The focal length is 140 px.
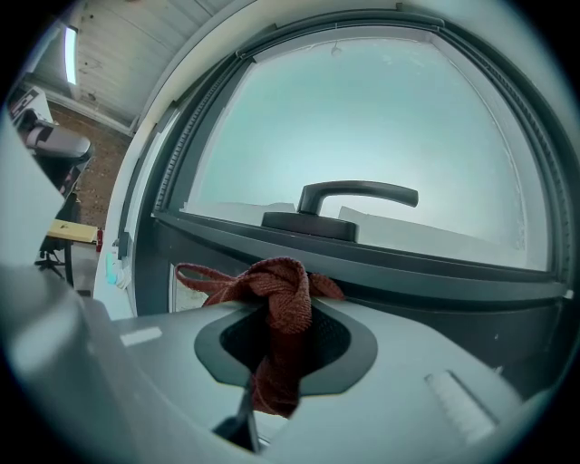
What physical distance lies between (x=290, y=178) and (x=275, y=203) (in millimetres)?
46

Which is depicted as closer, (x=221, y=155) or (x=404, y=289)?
(x=404, y=289)

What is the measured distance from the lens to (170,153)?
0.960 ft

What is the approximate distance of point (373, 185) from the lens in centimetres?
12.0

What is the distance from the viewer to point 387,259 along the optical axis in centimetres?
9.3

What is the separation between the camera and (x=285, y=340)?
76 millimetres

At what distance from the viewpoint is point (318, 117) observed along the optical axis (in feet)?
0.68

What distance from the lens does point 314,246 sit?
119mm

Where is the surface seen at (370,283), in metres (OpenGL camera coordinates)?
(0.054, -0.038, -0.081)

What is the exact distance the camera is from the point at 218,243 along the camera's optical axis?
0.14 metres

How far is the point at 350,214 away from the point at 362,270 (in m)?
0.10

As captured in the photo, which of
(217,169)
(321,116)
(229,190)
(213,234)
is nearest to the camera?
(213,234)

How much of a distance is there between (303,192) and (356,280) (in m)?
0.11

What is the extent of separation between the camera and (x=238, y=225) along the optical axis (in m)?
0.16

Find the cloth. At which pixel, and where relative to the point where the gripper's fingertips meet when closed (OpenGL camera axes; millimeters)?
(277,281), offset (-1, 17, 19)

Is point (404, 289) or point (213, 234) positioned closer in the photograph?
point (404, 289)

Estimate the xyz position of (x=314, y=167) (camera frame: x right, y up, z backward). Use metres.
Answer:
(0.038, 0.092, -0.197)

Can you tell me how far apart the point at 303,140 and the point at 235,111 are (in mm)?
314
